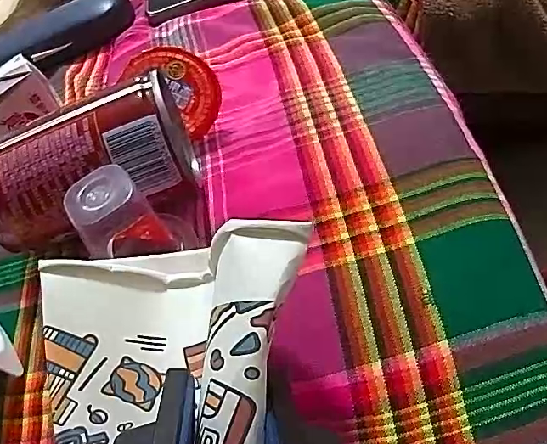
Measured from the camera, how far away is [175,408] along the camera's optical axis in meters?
0.098

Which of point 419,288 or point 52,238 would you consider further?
point 52,238

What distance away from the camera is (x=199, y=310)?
13.8cm

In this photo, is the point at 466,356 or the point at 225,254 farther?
the point at 466,356

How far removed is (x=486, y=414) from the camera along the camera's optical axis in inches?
4.98

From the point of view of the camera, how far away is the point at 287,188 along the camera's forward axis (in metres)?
0.198

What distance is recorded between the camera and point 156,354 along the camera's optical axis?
0.130 m

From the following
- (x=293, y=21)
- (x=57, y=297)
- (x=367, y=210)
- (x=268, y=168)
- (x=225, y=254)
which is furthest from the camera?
(x=293, y=21)

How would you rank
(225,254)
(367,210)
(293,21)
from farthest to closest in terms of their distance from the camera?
(293,21), (367,210), (225,254)

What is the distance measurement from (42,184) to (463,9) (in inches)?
17.59

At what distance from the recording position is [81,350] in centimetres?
12.8

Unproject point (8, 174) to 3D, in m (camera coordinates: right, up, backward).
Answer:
(-0.097, 0.019, -0.176)

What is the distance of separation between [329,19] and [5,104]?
0.171 metres

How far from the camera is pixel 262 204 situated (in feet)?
0.644

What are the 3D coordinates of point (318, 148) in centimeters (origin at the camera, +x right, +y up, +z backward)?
(1.8, 2.9, -20.7)

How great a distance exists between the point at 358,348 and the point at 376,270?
28 mm

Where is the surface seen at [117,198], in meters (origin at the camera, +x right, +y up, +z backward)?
(-0.049, 0.008, -0.159)

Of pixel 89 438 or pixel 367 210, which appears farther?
pixel 367 210

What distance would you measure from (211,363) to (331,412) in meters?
0.053

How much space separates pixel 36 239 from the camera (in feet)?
0.616

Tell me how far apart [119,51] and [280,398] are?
10.68 inches

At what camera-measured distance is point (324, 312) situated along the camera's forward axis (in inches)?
6.29
